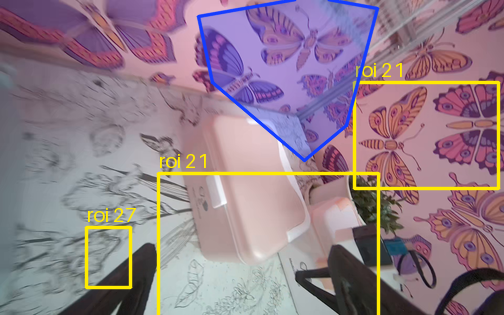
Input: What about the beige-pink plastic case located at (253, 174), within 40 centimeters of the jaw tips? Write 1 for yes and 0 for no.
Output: 1
